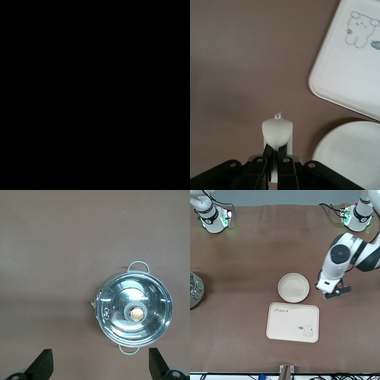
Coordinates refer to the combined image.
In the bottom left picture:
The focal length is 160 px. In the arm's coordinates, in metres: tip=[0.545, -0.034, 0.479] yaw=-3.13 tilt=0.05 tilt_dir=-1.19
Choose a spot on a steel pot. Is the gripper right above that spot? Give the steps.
Steel pot: at (135, 312)
Going straight down, the gripper lands at: (110, 300)
Offset right in the image ~ 0.075 m
Offset up in the image ~ -0.020 m
Image right, in the arm's axes = (cos(yaw), sin(yaw)) = (cos(-3.13), sin(-3.13)) = (-1.000, -0.012)
Image up, in the arm's axes = (-sin(yaw), cos(yaw)) = (0.012, -1.000)
Move = offset right * image right + offset up * image up = 0.075 * (-1.000, -0.012) + (-0.020) * (0.012, -1.000) = (-0.075, 0.019) m
Target = tip + move = (0.545, -0.034) + (-0.075, 0.019) = (0.470, -0.015) m
Distance to move = sqrt((-0.075)**2 + 0.019**2) = 0.077 m
Lined up (within 0.02 m)? 0.077 >= 0.02, so no
